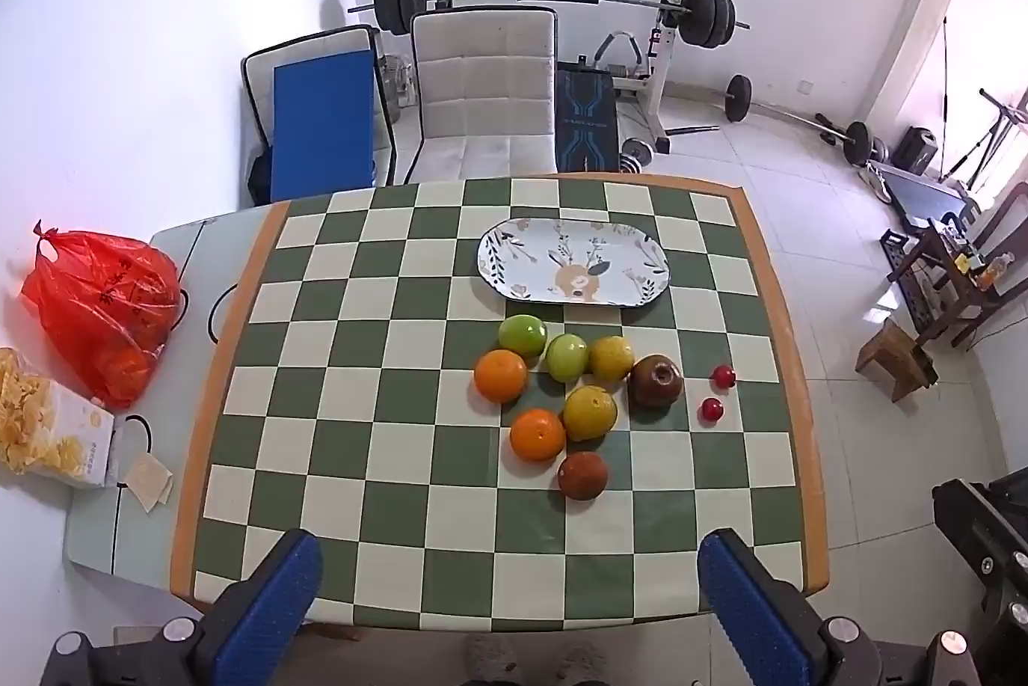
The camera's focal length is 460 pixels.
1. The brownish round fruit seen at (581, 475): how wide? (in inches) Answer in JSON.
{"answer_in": 2}
